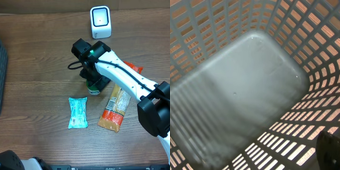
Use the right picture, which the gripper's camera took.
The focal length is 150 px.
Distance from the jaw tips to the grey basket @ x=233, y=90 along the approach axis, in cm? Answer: I'd say 27.9 centimeters.
